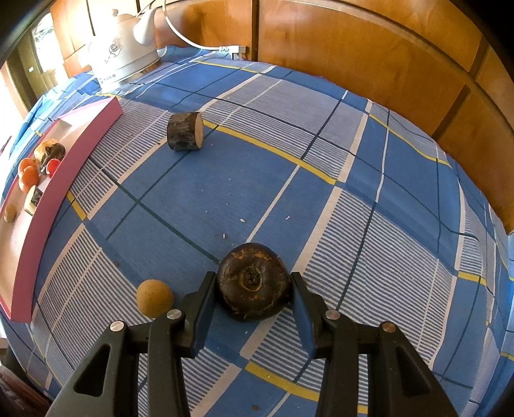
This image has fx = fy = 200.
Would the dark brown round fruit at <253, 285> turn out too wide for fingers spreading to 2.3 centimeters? yes
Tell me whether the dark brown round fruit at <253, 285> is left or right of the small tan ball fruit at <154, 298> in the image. right
